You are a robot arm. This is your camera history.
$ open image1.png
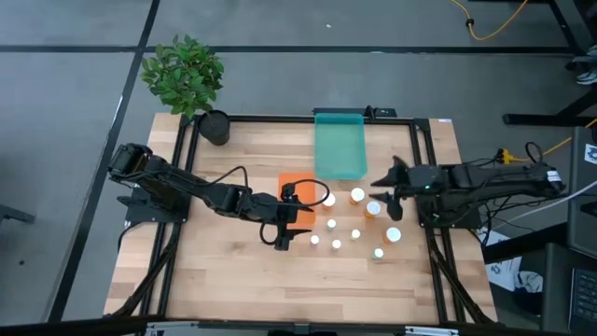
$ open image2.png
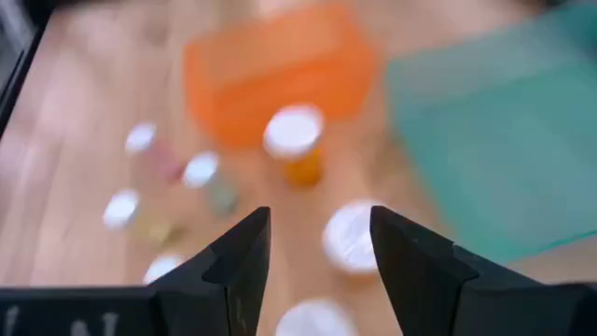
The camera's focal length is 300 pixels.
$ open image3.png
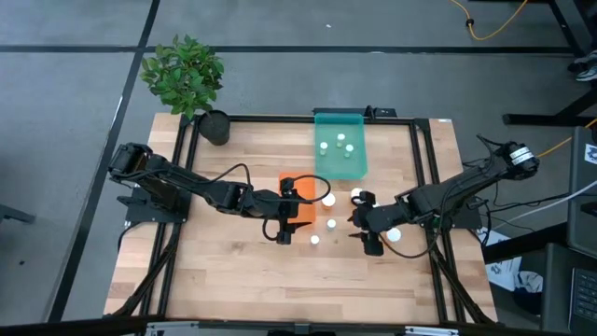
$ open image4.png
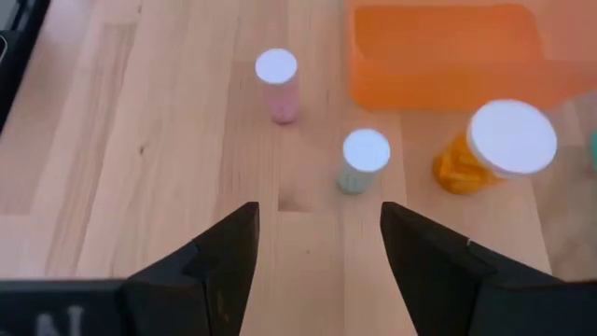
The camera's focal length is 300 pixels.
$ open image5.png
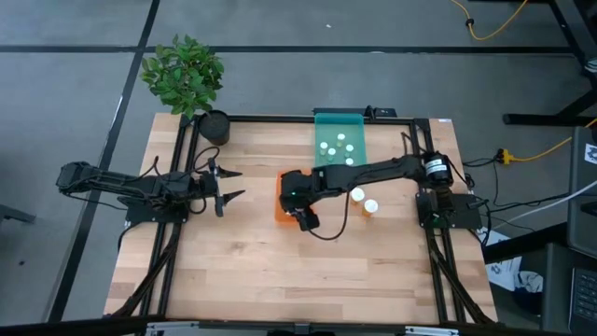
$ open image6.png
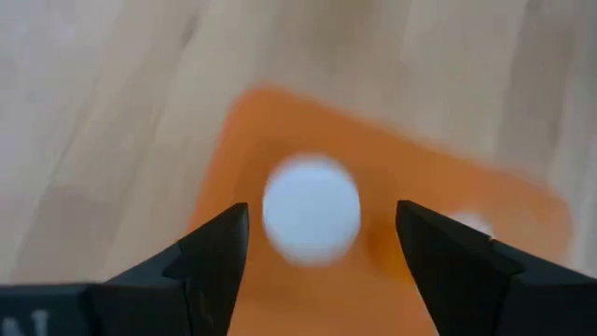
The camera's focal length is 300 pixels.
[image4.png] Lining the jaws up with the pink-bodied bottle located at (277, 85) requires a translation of 0.024 m to the left and 0.038 m up.
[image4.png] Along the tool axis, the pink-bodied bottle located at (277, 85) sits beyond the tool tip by 0.097 m.
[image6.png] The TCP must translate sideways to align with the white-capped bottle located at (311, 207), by 0.006 m to the left.
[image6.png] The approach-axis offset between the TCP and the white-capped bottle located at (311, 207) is 0.016 m.
